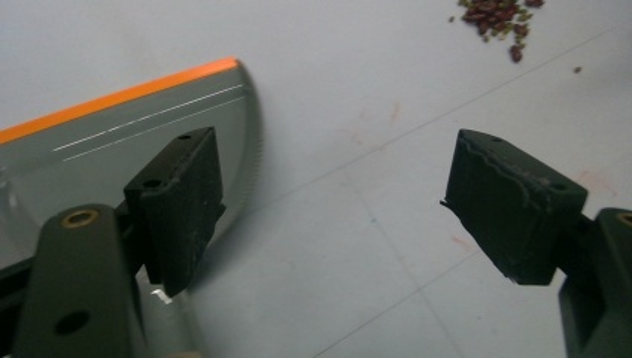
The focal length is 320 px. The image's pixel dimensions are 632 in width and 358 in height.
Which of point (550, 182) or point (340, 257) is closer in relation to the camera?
point (550, 182)

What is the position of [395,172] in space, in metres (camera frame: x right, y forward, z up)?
(0.055, 0.224, 0.005)

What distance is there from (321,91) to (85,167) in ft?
0.56

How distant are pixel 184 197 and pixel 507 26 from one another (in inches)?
12.12

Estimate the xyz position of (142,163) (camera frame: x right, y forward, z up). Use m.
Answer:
(-0.118, 0.219, 0.011)

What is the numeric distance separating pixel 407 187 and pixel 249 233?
0.11m

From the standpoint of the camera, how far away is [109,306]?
2.02 inches

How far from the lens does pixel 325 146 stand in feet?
0.76

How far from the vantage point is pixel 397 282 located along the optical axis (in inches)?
7.71

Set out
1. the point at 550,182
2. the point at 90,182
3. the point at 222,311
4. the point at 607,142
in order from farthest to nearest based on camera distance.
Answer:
the point at 607,142 → the point at 90,182 → the point at 222,311 → the point at 550,182

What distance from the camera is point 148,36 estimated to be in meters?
0.26

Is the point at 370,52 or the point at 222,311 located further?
the point at 370,52

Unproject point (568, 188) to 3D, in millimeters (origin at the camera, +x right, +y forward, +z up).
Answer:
(57, 73, -2)

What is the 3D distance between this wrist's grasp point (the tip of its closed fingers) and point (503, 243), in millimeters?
55

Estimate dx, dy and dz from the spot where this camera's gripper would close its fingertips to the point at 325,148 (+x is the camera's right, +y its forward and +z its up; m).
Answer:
(0.002, 0.122, 0.017)

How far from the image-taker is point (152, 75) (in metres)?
0.25

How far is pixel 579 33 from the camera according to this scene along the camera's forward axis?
27.6 centimetres

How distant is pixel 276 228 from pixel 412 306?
9.4cm

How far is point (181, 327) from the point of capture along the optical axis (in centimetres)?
18.1

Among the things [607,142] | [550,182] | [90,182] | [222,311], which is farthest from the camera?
[607,142]

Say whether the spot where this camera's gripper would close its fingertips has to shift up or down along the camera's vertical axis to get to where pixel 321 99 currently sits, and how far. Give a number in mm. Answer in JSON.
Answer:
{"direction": "up", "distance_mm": 56}

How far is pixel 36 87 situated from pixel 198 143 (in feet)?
0.76

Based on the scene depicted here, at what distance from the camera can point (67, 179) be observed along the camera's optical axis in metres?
0.21

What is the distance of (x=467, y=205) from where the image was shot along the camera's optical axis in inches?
3.84

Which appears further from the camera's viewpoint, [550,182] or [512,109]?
[512,109]

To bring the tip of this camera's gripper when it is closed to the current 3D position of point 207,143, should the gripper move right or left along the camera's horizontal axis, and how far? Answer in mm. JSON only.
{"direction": "left", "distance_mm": 38}

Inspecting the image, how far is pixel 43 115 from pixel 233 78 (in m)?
0.14
